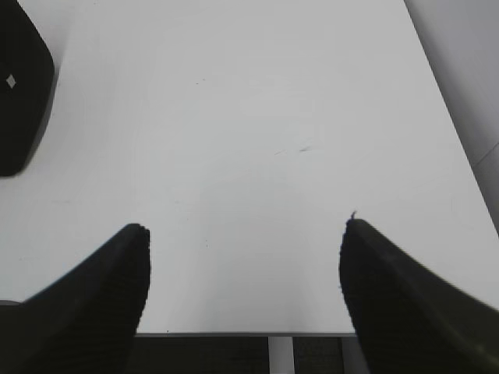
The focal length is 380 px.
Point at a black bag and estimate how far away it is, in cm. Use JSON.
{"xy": [23, 93], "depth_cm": 37.7}
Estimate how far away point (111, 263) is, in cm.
9.2
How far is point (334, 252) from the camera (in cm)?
35.0
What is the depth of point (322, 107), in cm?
44.4
